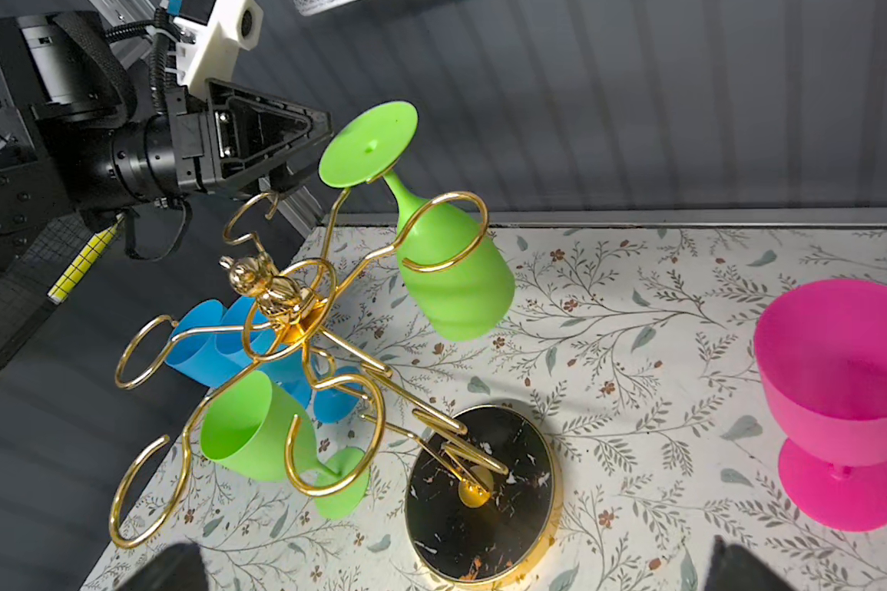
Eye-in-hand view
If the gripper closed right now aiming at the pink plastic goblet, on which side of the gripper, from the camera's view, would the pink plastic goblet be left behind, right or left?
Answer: Right
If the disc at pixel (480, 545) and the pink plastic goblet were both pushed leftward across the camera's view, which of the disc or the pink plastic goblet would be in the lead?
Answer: The disc
